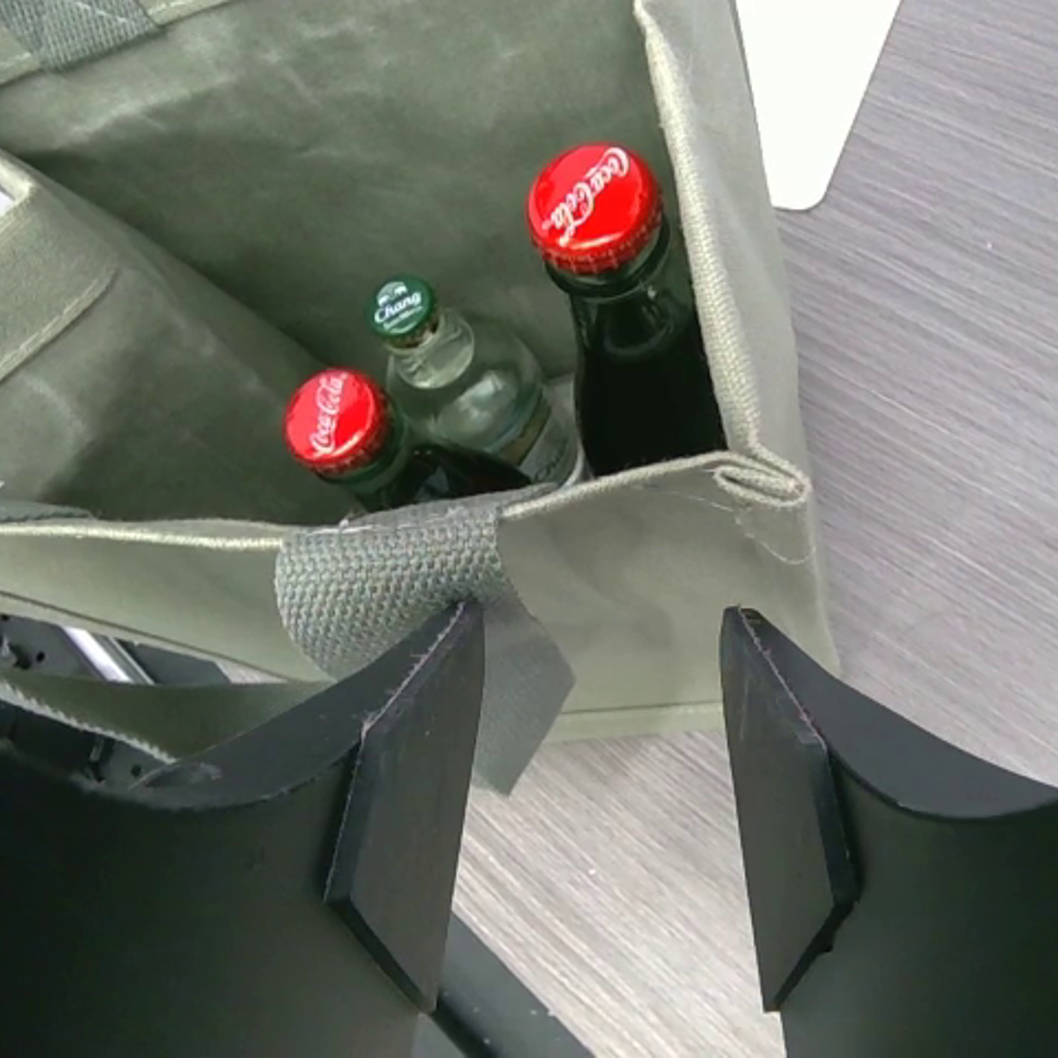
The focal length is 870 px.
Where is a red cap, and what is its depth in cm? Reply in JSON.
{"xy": [596, 199], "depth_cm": 16.9}
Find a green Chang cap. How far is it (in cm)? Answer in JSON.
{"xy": [404, 307], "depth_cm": 31.5}
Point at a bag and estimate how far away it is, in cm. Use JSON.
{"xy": [344, 153], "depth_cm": 29.8}
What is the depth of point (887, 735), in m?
0.09
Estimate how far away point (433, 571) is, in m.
0.14
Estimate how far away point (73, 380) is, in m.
0.23
